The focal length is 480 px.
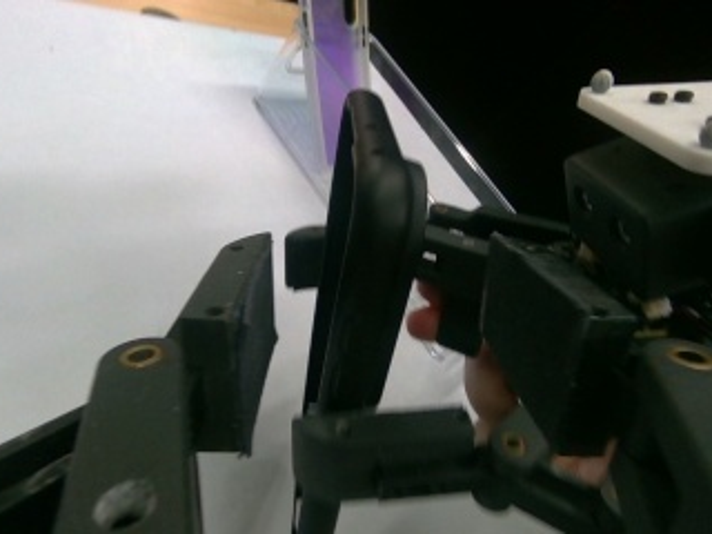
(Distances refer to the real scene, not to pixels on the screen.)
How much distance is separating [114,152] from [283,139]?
136mm

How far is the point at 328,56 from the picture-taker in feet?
1.173

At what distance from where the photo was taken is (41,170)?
23.4 centimetres

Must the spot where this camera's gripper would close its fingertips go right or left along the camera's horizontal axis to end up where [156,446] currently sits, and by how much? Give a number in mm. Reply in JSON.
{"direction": "left", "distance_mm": 26}

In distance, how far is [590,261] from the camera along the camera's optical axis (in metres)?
0.153

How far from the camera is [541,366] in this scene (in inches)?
3.52

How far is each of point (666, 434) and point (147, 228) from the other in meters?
0.249

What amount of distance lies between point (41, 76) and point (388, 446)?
0.289 meters

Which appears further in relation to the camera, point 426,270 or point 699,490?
point 426,270

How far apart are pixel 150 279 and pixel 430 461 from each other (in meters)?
0.182

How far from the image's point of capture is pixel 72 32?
30.2 centimetres

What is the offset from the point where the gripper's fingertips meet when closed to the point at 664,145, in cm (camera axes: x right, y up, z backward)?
(7.2, 3.2, -1.1)

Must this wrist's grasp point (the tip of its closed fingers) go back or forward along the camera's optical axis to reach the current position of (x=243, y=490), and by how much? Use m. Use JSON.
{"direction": "forward", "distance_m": 0.098}

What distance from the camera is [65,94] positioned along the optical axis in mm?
270

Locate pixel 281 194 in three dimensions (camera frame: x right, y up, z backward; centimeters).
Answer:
(-5.3, 5.1, -33.8)

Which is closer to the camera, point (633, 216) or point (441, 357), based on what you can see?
point (633, 216)

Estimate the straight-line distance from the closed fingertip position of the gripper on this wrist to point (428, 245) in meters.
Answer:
0.062

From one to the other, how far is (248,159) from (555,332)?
289 millimetres

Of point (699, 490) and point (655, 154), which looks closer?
point (699, 490)

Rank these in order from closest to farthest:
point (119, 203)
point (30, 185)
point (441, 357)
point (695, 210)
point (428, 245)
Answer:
point (695, 210) → point (428, 245) → point (30, 185) → point (119, 203) → point (441, 357)

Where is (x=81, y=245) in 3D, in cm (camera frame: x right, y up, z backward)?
(-13.3, 1.0, -22.6)

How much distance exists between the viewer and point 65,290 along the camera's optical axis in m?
0.209

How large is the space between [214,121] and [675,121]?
0.287m

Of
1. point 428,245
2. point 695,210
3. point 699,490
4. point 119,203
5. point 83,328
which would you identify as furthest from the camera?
point 119,203

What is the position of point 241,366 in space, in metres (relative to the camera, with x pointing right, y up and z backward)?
(-0.019, -0.016, -0.078)

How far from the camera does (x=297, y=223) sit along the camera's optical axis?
1.085 ft

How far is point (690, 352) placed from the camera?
0.073 metres
